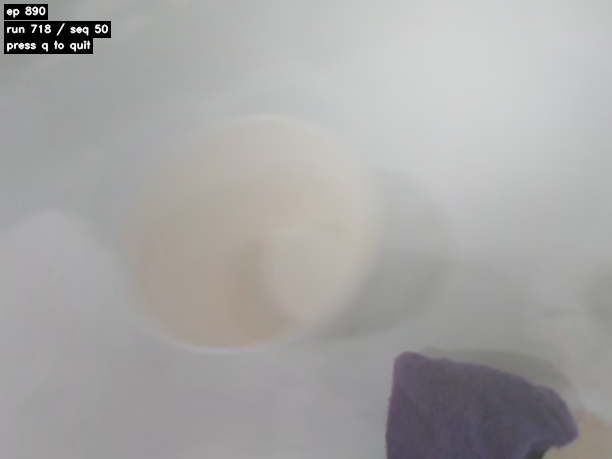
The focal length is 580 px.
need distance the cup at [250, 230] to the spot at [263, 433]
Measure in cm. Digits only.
8.2
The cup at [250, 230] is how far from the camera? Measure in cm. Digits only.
24.8
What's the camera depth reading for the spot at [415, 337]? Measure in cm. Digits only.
23.2
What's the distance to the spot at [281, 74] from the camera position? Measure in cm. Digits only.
27.9
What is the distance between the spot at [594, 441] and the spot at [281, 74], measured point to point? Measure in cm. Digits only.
20.2
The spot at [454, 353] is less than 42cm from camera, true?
yes
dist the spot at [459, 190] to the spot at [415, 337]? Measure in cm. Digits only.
6.5
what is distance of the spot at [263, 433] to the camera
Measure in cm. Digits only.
23.1
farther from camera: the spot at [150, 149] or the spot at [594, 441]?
spot at [150, 149]
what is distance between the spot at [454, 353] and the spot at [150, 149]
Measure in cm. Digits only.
16.8
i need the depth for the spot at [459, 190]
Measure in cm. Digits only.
24.7
